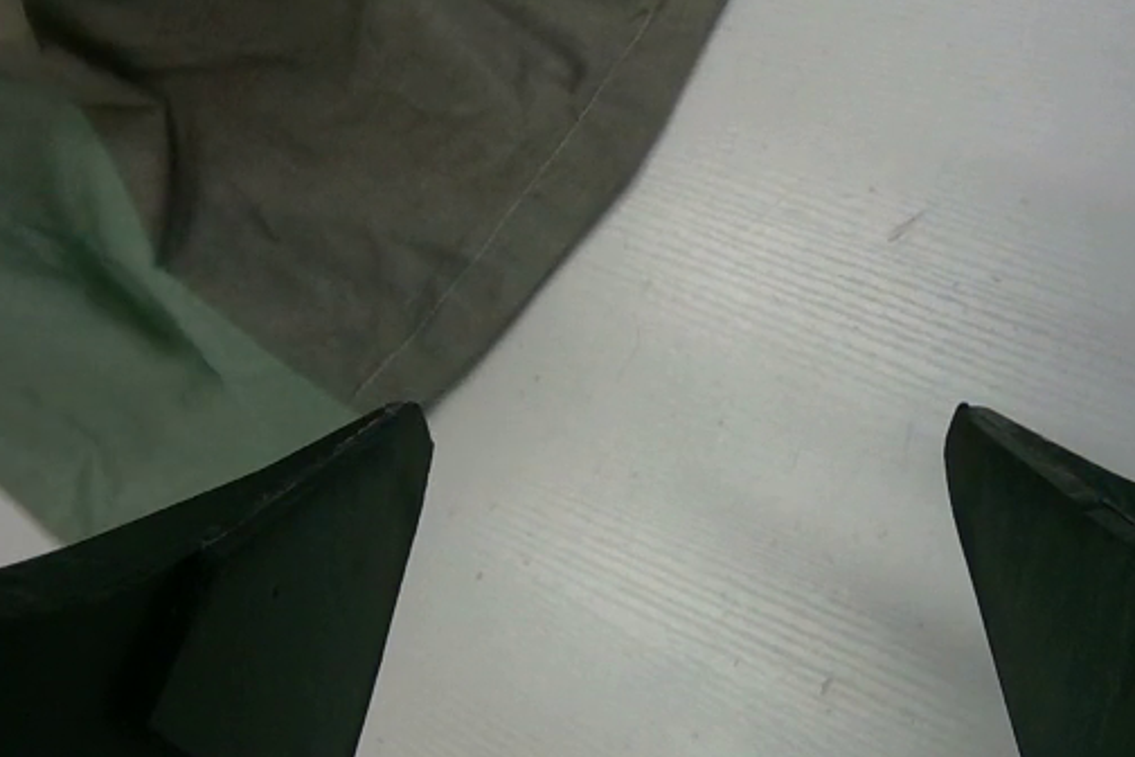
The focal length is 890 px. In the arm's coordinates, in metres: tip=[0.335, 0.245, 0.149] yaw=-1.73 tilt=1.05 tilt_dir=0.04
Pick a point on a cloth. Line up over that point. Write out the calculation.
Cloth: at (300, 120)
Spot straight below the gripper: (832, 431)
Offset right in the picture ≈ -0.217 m
Offset up in the picture ≈ 0.128 m
Picture right, in the arm's axes = (cos(yaw), sin(yaw)) = (cos(-1.73), sin(-1.73)) = (-0.159, -0.987)
Picture up, in the arm's axes = (-sin(yaw), cos(yaw)) = (0.987, -0.159)
Move = offset right × picture right + offset up × picture up = -0.217 × (-0.159, -0.987) + 0.128 × (0.987, -0.159) = (0.161, 0.194) m
Goal = tip + move = (0.335, 0.245) + (0.161, 0.194) = (0.496, 0.439) m
Distance to move = √(0.161² + 0.194²) = 0.252 m
Already lined up (within 0.02 m)? 0.252 ≥ 0.02, so no
